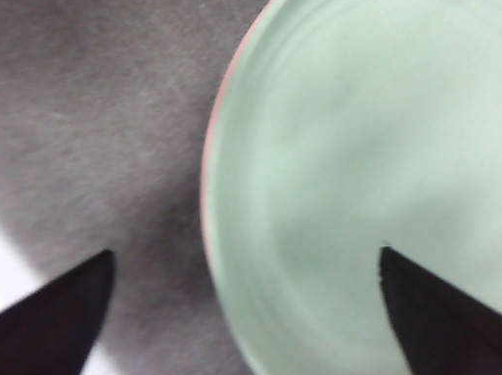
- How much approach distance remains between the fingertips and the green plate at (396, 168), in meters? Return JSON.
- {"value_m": 0.078}
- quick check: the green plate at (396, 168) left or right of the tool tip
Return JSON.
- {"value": "right"}
